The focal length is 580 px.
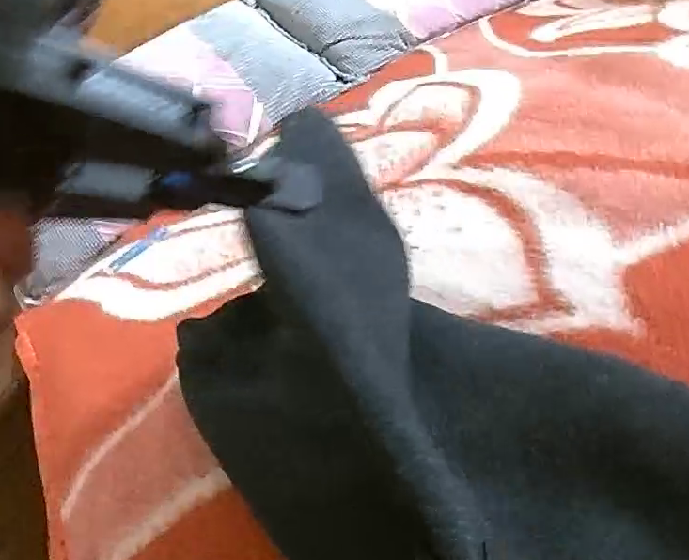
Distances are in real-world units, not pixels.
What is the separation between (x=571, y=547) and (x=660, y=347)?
12.4cm

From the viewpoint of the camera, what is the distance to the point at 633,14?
70.9cm

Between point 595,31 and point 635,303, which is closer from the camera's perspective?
point 635,303

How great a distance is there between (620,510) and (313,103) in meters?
0.866

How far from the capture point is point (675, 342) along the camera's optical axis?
0.731ft

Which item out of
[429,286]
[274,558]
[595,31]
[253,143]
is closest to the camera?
[274,558]

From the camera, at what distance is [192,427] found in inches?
13.10

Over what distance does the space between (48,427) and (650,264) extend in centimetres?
48.3

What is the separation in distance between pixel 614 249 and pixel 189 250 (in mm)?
453

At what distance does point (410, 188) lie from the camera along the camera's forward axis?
0.483m

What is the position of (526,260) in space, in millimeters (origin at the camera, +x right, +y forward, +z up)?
(105, 328, 13)

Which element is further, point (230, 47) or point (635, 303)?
point (230, 47)

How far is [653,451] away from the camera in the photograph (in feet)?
0.471

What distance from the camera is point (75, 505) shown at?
0.335m

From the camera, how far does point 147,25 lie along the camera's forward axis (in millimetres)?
956

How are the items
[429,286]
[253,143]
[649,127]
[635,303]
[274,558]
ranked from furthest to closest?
[253,143], [649,127], [429,286], [635,303], [274,558]

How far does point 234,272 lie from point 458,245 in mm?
213

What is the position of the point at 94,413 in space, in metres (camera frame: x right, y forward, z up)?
(-0.200, 0.419, -0.093)

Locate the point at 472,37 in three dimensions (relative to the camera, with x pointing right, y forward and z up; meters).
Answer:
(0.195, 0.917, 0.424)

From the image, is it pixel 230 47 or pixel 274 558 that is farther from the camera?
pixel 230 47

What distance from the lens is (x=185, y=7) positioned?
0.984 meters

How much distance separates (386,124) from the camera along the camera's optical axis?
0.672m

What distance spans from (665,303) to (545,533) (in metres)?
0.152
